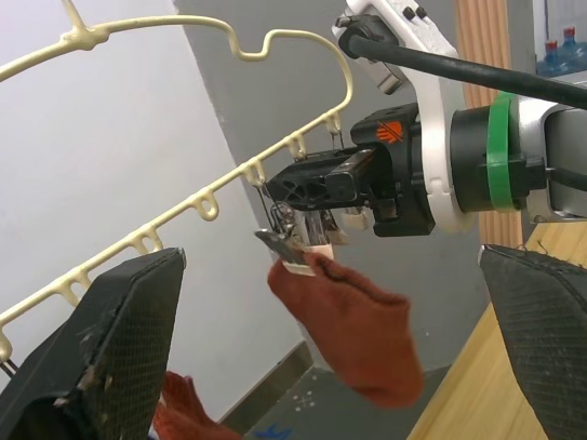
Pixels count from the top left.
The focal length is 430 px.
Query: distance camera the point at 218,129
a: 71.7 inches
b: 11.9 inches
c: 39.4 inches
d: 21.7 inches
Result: c
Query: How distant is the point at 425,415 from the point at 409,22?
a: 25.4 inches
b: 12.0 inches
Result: b
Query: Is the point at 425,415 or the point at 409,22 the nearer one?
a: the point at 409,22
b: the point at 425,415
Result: a
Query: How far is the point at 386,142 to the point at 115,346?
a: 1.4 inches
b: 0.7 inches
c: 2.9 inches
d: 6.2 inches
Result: d
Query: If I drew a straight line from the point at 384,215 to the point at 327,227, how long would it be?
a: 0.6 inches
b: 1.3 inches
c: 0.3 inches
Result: b
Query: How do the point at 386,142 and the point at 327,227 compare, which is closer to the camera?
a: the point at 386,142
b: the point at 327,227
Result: a
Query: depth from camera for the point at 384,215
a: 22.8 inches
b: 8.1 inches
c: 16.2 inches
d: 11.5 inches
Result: b
